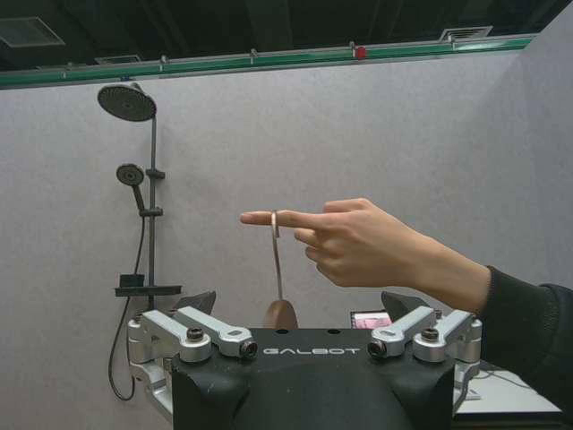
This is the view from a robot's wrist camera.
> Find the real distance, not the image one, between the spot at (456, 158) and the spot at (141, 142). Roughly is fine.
Close to 1.55m.
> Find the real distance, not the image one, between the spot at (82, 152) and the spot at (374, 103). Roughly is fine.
Close to 1.50m.
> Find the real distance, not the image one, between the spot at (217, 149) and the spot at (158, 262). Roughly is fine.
Close to 0.62m.
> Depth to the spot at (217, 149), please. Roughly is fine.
The camera is 1.75m from the spot at (217, 149).
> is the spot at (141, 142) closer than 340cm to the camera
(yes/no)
Yes.
